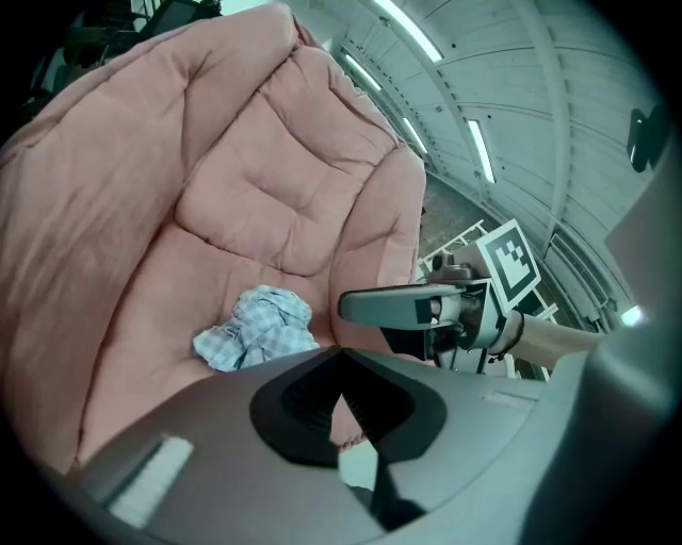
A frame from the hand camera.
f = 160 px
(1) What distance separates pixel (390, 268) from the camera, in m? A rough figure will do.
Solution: 0.36 metres
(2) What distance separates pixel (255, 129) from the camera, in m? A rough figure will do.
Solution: 0.23 metres
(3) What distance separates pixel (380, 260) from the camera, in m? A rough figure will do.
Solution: 0.36 metres
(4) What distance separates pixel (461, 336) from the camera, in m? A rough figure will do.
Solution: 0.12 metres
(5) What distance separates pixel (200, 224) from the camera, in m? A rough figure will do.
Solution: 0.23 metres
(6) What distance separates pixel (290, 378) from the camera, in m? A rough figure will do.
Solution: 0.06 metres
